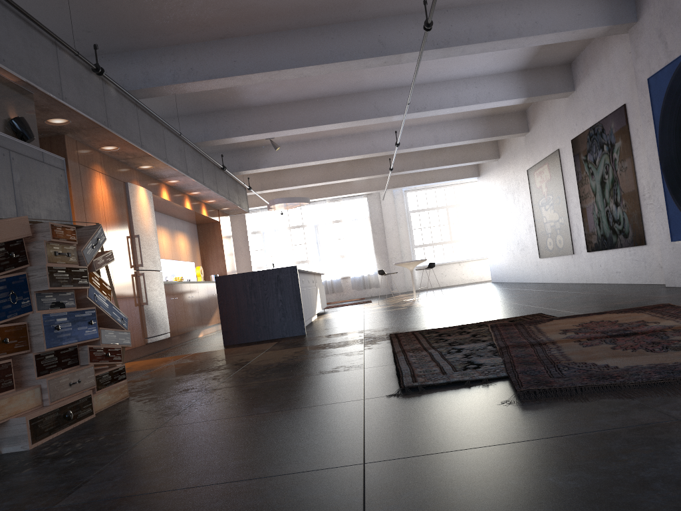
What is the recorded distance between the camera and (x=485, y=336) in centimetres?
502

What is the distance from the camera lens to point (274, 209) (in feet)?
47.6

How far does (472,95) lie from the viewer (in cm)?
1052

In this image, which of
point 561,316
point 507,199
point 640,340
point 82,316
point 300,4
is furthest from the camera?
point 507,199

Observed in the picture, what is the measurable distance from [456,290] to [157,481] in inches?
582

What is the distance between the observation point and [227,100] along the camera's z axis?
32.8ft

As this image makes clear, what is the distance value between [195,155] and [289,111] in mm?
1825

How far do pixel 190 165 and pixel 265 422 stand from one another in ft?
25.7

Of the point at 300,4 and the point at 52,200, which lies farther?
the point at 300,4

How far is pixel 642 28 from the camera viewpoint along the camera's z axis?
754 centimetres

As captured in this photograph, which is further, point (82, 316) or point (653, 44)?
point (653, 44)

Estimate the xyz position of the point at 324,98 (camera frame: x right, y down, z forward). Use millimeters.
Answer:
(-741, -3036, 10506)

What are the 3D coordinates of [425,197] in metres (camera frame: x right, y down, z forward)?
(2.25, -2.68, 22.21)

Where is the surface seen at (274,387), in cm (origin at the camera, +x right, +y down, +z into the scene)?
(-60, 80, 393)

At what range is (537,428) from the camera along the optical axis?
85.6 inches

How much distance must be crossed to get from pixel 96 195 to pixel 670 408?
686cm

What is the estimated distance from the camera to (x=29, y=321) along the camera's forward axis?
11.2 feet

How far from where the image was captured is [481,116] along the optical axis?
529 inches

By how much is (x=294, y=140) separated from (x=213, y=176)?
8.25 feet

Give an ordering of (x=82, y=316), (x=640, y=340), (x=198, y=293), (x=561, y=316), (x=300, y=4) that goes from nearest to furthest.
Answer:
(x=640, y=340), (x=82, y=316), (x=561, y=316), (x=300, y=4), (x=198, y=293)

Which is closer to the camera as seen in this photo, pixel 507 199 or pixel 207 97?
pixel 207 97

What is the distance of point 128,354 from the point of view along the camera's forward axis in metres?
7.69

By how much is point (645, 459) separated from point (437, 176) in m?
17.9
